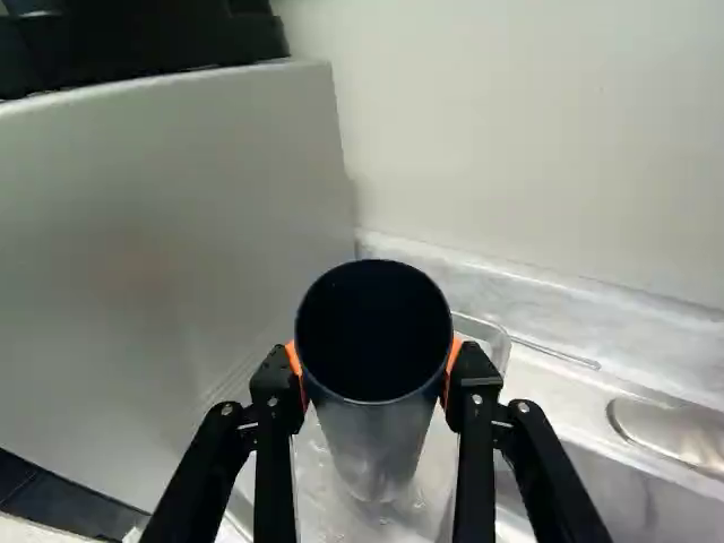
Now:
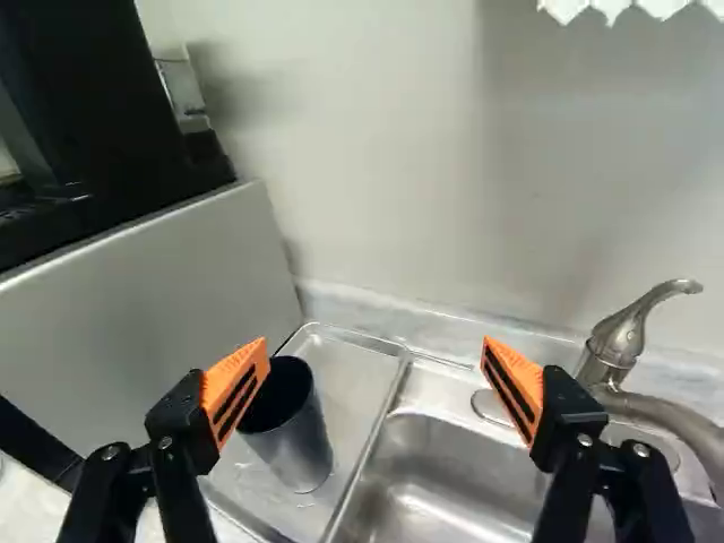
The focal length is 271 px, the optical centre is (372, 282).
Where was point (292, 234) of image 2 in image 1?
[352, 168]
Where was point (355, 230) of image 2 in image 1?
[451, 157]
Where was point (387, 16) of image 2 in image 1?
out of view
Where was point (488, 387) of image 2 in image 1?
[628, 396]
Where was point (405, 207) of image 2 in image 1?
[548, 114]
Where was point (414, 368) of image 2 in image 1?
[516, 360]
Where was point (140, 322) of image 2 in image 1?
[139, 258]
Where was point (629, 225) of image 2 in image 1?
out of view
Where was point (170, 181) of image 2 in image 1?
[193, 28]
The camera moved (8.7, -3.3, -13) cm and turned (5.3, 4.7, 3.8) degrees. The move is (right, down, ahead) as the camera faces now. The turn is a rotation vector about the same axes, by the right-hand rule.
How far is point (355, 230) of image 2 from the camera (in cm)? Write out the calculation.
Same point in image 1: (451, 157)
Lens distortion: small
With the camera's turn undone = (451, 157) rotated by (-5.3, -4.7, -3.8) degrees = (418, 184)
Shift in x = 418 - 355 = 63 px
Pixels from centre = 418 - 372 = 46 px
Depth = (focal length * move right - pixels from centre * move ahead) / shift = (271 * 8.7 - 46 * (-13)) / 63 = (2357.7 - (-598)) / 63 = 2955.7 / 63 = 46.9 cm
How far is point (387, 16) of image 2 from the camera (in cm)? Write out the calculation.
Same point in image 1: out of view, so can't triangulate
Depth by eye ~ 30.0 cm
